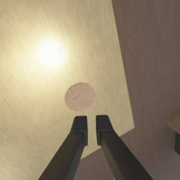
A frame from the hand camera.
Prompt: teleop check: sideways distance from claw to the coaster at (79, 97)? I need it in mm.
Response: left: 30

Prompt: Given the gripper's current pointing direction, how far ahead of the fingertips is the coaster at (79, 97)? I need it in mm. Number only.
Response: 255

